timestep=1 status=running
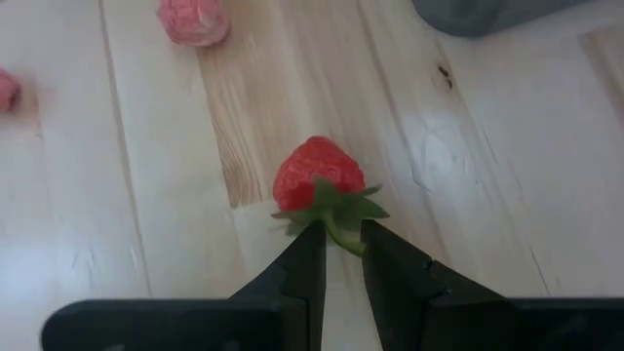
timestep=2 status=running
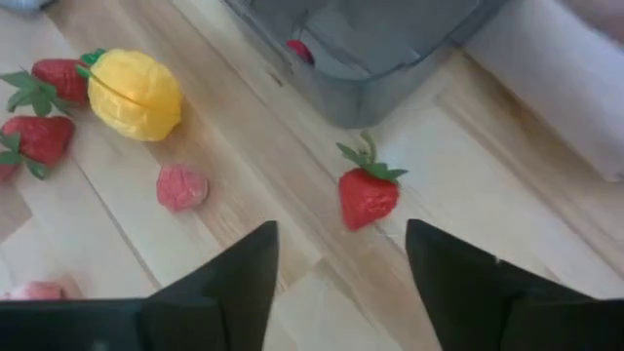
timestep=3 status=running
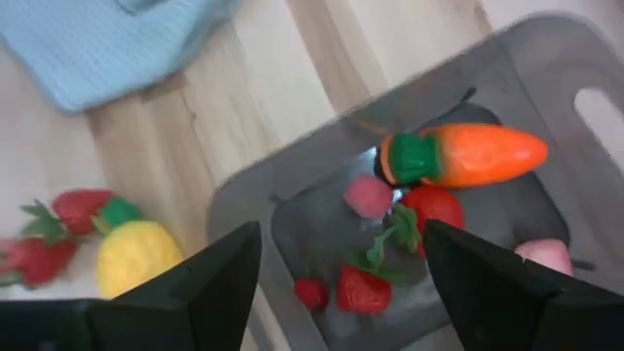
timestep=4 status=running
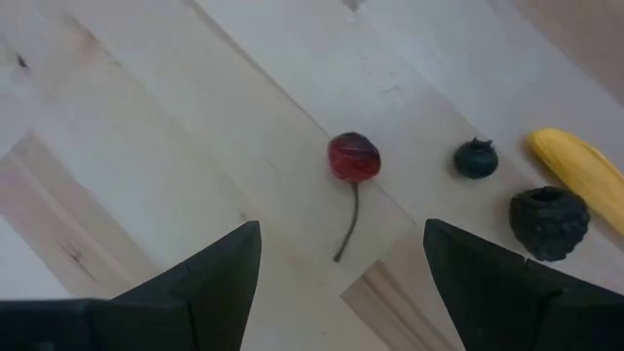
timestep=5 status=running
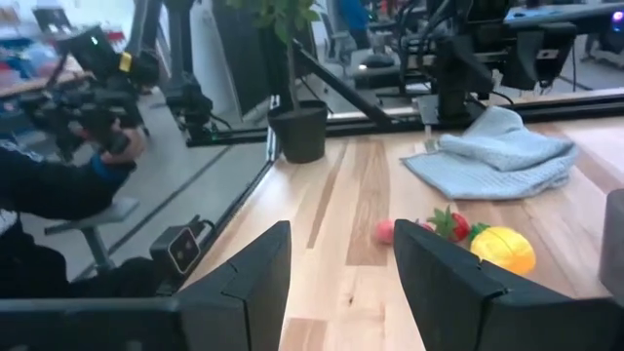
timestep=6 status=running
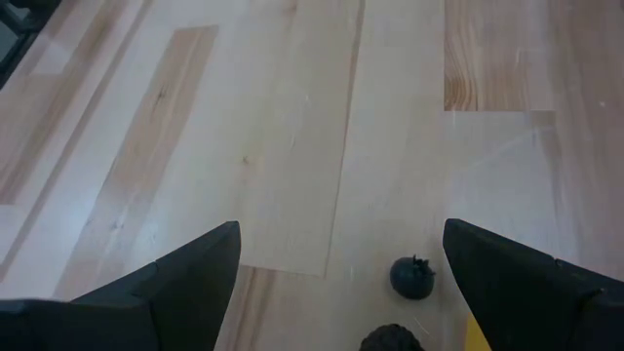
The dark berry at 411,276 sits 1.2 inches from the gripper's fingertips.
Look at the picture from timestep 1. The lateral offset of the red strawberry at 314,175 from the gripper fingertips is 0.4 inches to the left.
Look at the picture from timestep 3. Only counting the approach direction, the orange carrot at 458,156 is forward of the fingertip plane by 3.0 inches.
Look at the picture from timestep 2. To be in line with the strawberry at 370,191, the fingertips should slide 0.8 inches to the right.
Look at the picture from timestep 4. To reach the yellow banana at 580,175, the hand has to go right.
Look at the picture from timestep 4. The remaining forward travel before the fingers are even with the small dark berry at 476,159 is 0.6 inches.
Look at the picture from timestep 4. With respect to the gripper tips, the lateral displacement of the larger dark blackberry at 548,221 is 2.7 inches to the right.
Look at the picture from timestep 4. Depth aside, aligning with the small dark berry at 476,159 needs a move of 2.0 inches to the right and 0.8 inches up.
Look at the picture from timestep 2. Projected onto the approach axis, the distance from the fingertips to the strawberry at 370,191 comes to 2.4 inches.
